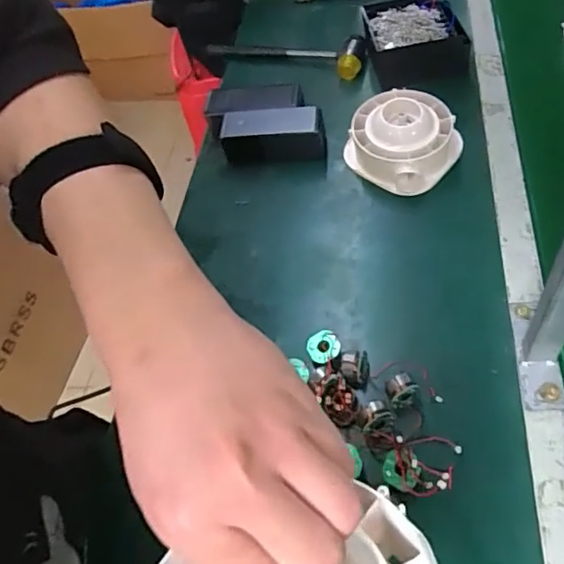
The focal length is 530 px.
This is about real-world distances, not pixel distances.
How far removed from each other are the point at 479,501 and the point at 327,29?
2.234 feet

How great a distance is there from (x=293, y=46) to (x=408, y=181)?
12.60 inches

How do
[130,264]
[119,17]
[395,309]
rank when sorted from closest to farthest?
1. [130,264]
2. [395,309]
3. [119,17]

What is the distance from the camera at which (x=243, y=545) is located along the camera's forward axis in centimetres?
20.9

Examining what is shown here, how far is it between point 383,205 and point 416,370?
21.5cm

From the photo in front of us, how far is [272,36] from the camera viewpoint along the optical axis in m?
0.812

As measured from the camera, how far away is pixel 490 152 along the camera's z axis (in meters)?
0.643

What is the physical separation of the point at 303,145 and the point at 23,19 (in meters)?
0.411

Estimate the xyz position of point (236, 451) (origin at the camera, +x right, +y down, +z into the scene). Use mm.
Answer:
(-13, 57, 209)

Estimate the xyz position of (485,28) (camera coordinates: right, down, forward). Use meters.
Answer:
(0.316, -0.397, 0.742)

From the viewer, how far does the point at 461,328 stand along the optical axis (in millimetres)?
550

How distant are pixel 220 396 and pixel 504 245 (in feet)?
1.513

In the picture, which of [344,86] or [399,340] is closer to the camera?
[399,340]

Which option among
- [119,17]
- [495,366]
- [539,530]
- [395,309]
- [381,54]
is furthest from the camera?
[119,17]

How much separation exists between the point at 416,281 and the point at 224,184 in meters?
0.284

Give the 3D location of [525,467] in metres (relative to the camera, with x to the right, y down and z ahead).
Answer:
(0.218, 0.163, 0.476)

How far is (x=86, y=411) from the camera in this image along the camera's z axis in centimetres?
63.1

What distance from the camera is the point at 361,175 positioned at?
676 mm

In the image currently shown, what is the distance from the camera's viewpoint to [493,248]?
1.892 ft

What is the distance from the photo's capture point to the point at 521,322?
0.530 metres

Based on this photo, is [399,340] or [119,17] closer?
[399,340]

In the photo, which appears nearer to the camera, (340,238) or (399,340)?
(399,340)

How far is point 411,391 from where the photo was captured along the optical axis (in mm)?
516
